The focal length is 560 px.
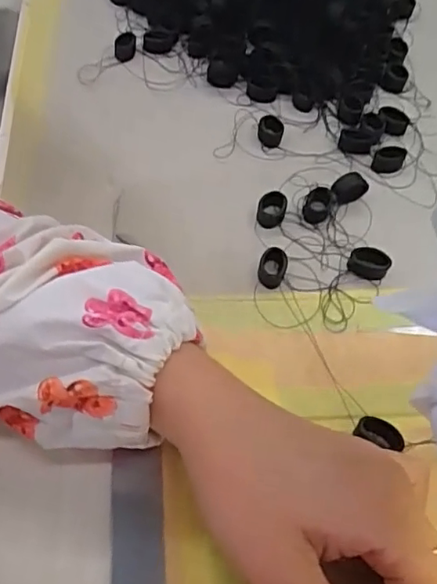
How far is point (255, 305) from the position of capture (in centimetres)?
29.7

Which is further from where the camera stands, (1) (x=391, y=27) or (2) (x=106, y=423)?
(1) (x=391, y=27)

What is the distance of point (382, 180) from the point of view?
1.187 feet

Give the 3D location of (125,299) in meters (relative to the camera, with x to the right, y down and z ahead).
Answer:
(-0.035, 0.003, 0.211)

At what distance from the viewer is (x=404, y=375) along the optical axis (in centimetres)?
27.6

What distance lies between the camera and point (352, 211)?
0.337 metres

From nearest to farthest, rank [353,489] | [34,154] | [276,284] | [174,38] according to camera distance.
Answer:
[353,489] < [276,284] < [34,154] < [174,38]

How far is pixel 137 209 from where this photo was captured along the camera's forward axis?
0.332 m

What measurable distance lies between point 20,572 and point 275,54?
1.206 feet

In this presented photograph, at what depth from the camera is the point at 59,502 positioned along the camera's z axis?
233mm

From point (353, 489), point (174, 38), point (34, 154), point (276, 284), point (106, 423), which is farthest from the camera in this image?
point (174, 38)

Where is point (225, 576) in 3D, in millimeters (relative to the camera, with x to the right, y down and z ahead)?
(3, 114, 218)

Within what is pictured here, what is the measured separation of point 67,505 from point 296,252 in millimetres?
179

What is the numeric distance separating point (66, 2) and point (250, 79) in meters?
0.160

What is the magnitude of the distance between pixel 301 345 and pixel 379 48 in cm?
25.9

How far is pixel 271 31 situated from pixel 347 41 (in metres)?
0.056

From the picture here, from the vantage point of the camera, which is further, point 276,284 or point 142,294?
point 276,284

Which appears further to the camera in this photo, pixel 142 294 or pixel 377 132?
pixel 377 132

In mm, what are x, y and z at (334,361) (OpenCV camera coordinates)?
(55, 35, 277)

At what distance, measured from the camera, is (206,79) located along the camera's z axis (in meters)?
0.406

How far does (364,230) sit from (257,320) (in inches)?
3.34

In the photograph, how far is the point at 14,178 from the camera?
0.345 metres

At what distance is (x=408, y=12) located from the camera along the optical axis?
0.470 meters
